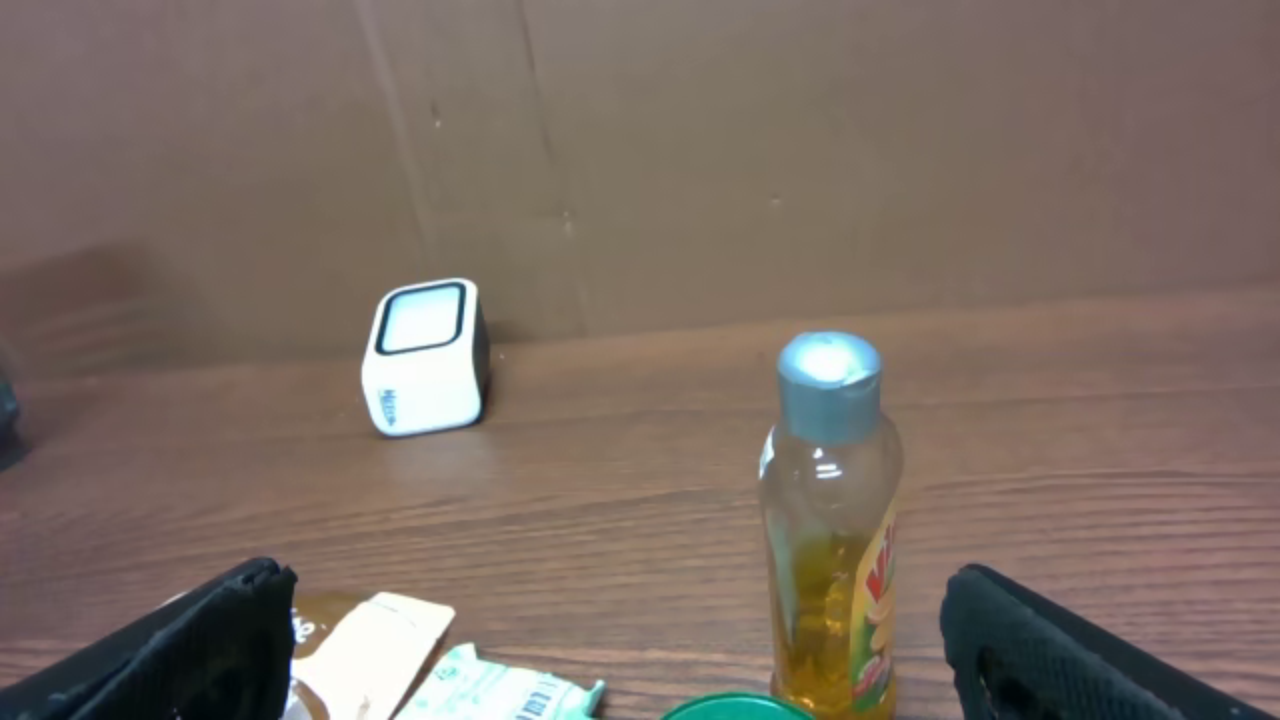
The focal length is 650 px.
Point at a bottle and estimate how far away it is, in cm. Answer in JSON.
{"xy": [835, 541], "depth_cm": 20.6}
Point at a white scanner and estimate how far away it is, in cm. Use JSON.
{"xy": [427, 359], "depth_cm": 50.9}
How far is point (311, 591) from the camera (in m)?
0.377
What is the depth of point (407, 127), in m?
0.594
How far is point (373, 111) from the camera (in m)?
0.593
